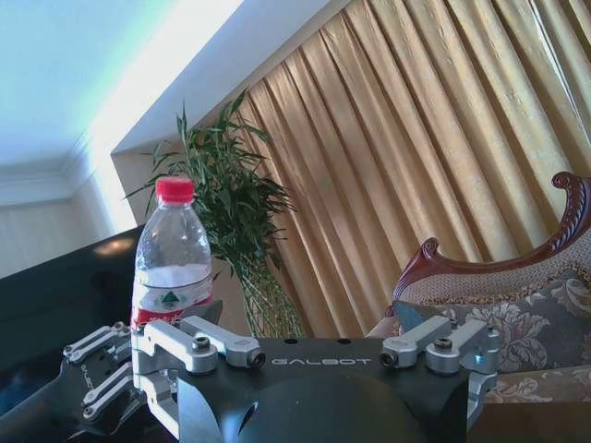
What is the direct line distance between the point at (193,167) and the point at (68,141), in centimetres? Straight line: 124 cm.
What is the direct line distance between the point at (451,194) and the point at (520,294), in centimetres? Straight line: 89 cm.
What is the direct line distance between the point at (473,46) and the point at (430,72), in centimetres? Straight line: 23 cm.
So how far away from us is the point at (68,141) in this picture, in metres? About 2.73 m from the camera.
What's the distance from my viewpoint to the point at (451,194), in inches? It's roughly 81 in from the lens.
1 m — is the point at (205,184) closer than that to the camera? No.
